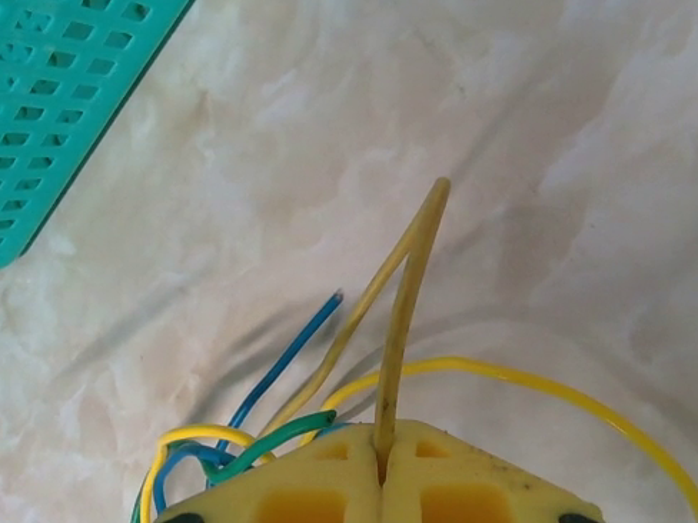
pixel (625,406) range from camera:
108 mm
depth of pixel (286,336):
157 mm
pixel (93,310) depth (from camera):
209 mm
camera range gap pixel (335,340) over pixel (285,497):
75 mm
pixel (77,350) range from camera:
214 mm
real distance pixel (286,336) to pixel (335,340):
17 mm
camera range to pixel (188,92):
182 mm
